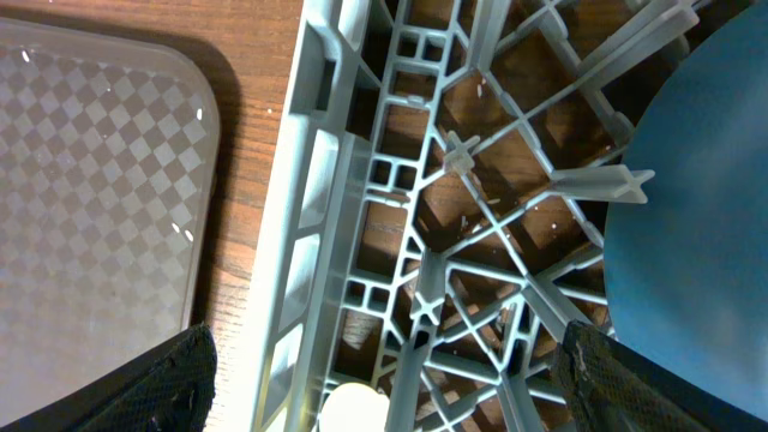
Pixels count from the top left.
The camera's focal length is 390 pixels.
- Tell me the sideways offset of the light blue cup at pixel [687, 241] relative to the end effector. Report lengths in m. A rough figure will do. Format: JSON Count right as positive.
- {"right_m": 0.10}
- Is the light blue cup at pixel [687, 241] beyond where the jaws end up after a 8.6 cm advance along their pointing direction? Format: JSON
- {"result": false}
